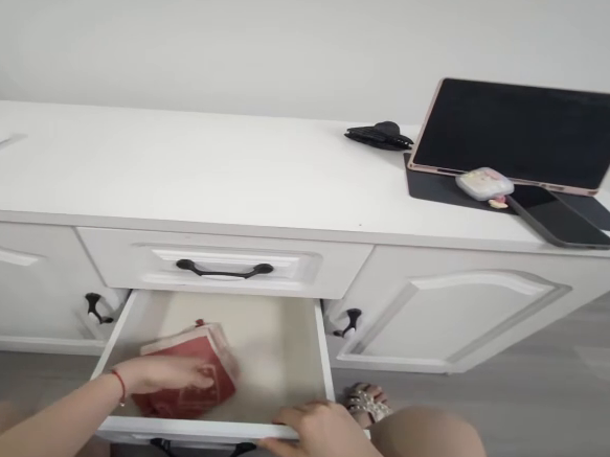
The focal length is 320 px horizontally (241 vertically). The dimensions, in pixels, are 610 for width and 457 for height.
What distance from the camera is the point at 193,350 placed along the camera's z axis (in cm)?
59.7

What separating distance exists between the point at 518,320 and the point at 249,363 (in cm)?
50.6

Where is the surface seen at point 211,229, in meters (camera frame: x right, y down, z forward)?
(-0.118, 0.002, 0.396)

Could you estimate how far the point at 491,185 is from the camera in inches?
19.45

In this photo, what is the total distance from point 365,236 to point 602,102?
0.43 metres

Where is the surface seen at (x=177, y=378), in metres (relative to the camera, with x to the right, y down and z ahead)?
(-0.155, 0.237, 0.401)

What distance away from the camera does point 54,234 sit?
0.40 m

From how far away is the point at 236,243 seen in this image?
42.9cm

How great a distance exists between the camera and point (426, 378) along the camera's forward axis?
3.192 feet

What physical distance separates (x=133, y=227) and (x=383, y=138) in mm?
483

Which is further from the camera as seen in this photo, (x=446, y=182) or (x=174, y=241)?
(x=446, y=182)

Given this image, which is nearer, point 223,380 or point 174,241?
point 174,241

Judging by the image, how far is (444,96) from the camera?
513mm

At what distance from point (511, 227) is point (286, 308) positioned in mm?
469

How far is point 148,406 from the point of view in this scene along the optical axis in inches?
20.53

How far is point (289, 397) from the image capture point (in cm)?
59.1

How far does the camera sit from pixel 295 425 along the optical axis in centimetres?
40.8

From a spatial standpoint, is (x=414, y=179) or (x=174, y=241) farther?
(x=414, y=179)

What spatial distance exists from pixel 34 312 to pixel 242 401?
0.47 meters

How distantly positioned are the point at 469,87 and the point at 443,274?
375mm

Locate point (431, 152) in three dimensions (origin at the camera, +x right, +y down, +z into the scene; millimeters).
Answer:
(202, -166, 552)
